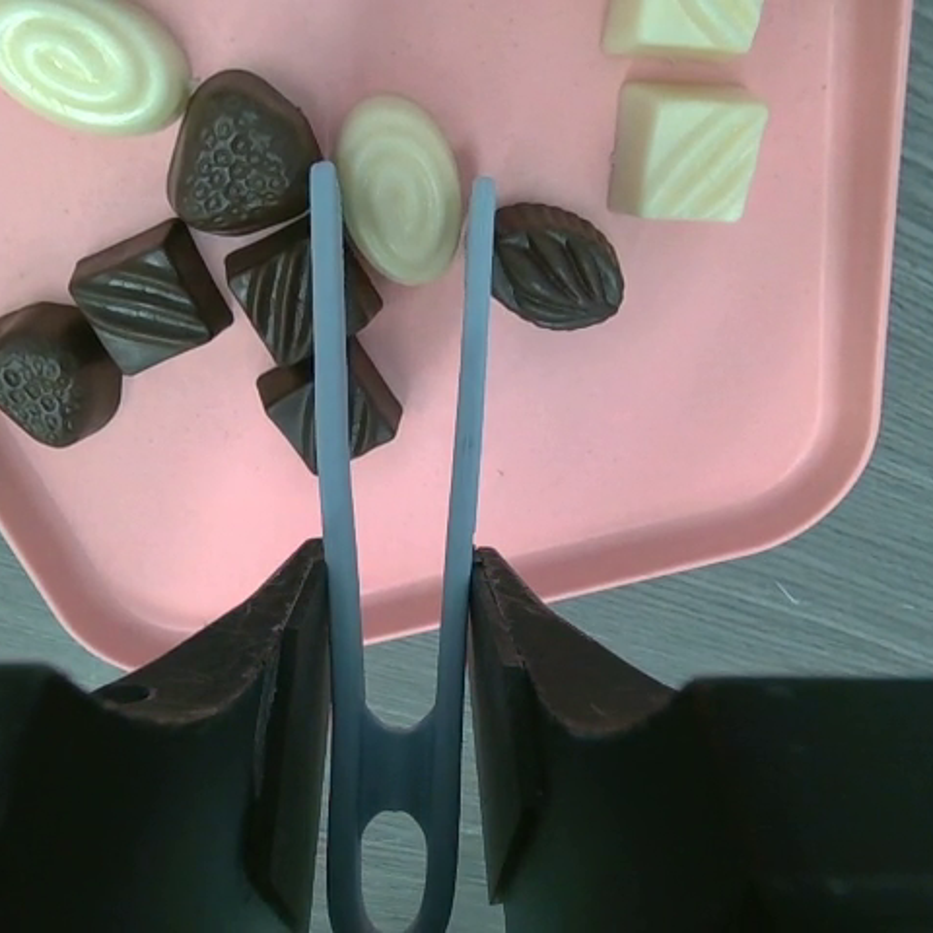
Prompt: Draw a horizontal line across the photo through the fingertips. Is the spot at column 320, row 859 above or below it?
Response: below

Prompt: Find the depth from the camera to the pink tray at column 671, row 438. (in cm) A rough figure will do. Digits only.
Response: 20

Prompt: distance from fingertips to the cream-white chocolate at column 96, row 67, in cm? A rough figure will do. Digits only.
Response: 11

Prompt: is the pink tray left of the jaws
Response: no

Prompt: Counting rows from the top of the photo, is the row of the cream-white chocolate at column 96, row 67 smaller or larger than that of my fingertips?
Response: smaller

